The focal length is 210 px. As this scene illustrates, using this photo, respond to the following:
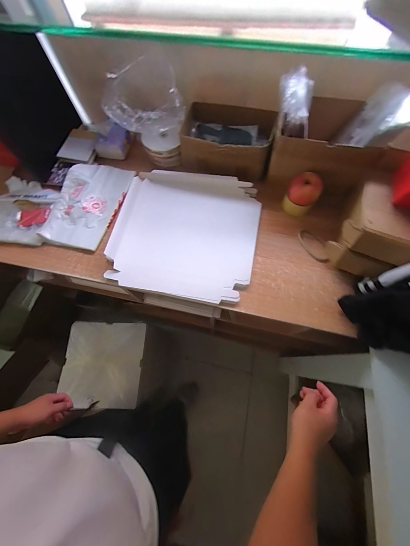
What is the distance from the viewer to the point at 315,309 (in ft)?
1.704

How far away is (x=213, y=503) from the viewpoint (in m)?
0.810

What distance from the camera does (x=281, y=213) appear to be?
0.634 m

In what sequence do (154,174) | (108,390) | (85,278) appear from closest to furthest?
(85,278)
(154,174)
(108,390)

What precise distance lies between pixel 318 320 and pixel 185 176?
54.1cm

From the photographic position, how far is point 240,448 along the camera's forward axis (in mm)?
948

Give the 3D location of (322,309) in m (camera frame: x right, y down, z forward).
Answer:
(0.289, 0.090, 0.518)

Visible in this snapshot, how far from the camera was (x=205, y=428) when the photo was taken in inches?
41.15

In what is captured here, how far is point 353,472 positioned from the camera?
75.4cm

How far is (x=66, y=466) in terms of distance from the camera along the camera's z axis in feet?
0.906

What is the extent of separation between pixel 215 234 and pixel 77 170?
46.6 cm

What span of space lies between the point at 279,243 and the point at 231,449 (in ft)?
3.143

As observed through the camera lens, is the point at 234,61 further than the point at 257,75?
No

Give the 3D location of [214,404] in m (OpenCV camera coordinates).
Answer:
(0.048, 0.698, 1.113)

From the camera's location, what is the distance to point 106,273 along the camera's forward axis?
0.552 m

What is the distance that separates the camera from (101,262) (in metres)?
0.589

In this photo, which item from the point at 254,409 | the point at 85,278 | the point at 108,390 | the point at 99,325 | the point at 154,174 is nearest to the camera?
the point at 85,278

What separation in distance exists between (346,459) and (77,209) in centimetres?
127.1

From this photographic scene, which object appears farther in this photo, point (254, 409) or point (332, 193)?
point (254, 409)

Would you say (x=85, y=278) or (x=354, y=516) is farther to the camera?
(x=354, y=516)

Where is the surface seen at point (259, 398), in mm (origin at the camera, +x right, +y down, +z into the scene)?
(281, 647, 1088)

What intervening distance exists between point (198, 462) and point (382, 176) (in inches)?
49.39

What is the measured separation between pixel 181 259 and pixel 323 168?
0.436 metres
